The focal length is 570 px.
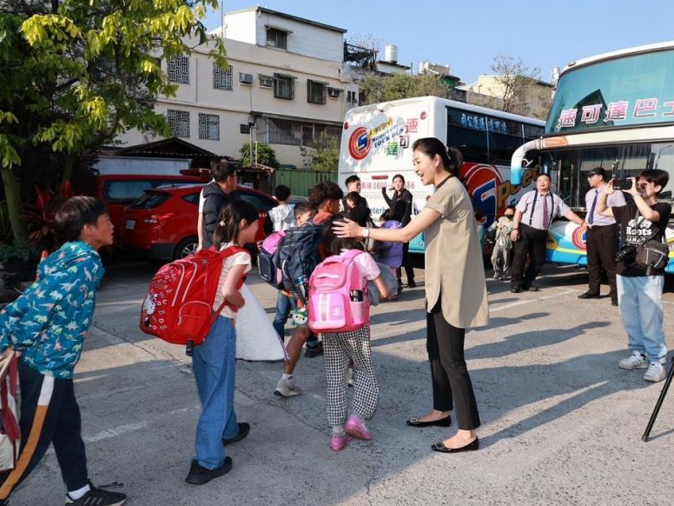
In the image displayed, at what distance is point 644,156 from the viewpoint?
8.12m

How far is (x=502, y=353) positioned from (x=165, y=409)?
321cm

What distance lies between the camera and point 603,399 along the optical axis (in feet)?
14.4

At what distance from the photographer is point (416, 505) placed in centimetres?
293

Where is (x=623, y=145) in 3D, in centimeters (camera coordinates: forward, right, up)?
(834, 423, 159)

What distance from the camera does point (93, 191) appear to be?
37.8 ft

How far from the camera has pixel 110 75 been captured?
1060 centimetres

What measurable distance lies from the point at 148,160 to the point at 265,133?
13.8 metres

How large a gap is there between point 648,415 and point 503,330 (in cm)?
246

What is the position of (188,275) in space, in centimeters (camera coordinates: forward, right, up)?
(298, -76, -11)

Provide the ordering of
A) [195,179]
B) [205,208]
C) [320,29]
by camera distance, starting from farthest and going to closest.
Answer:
[320,29] → [195,179] → [205,208]

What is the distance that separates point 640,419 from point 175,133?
2397cm

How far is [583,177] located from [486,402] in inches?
233

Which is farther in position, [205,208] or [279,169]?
[279,169]

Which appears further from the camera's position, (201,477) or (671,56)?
(671,56)

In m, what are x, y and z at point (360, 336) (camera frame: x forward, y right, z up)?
(3.57, 0.14, -0.52)

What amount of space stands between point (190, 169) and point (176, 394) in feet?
35.1

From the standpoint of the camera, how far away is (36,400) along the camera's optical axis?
2592mm

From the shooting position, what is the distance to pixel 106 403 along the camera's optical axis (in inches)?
172

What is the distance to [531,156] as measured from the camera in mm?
9569

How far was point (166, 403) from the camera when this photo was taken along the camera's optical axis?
4.35 metres

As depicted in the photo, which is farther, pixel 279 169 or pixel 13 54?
pixel 279 169

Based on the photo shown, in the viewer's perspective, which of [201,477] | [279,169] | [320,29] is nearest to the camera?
[201,477]
